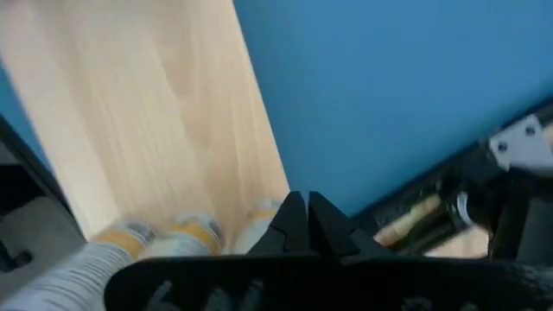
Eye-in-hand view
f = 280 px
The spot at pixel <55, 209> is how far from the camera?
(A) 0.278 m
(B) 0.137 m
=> A
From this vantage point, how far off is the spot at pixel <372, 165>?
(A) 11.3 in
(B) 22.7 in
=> A
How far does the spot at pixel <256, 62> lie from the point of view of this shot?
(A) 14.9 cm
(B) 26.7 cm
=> B
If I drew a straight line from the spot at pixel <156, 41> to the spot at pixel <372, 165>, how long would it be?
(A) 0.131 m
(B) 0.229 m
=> B
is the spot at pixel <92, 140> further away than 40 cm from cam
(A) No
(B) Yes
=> A
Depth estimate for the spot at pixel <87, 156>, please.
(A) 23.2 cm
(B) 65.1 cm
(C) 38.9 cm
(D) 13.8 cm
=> A
